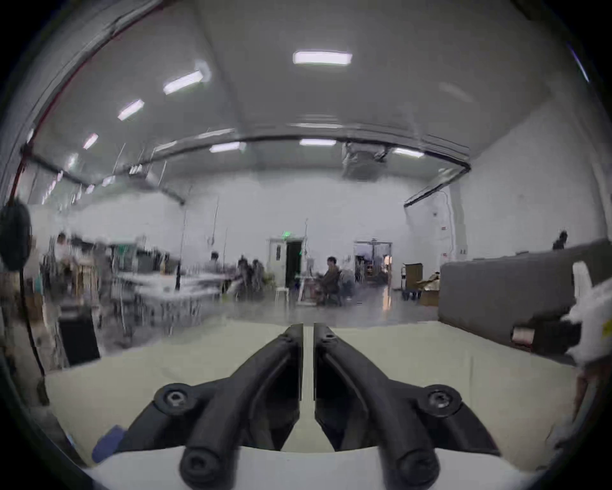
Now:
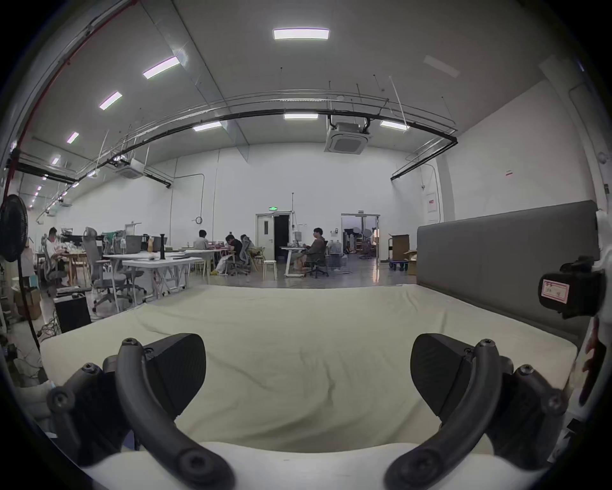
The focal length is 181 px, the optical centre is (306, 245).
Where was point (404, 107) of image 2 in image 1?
[419, 135]
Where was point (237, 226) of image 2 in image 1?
[248, 247]
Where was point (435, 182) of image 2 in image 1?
[447, 209]
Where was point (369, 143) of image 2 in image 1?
[385, 171]
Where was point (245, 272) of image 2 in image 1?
[256, 299]
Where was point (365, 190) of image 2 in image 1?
[379, 218]
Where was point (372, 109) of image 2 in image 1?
[389, 137]
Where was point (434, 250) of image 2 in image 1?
[458, 289]
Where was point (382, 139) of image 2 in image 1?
[396, 166]
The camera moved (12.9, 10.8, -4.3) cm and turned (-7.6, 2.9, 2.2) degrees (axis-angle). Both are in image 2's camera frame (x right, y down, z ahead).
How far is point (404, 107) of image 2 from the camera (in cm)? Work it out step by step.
Same point in image 1: (419, 135)
Lens distortion: too large to triangulate
Depth ≈ 409.8 cm
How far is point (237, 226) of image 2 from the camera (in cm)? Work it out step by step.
Same point in image 1: (248, 247)
Lens distortion: small
With the camera's turn undone = (248, 247) rotated by (7.6, -2.9, -2.2) degrees = (237, 225)
Disparity in y = 225 − 226 = -1 px, too small to triangulate
Depth ≈ 718.5 cm
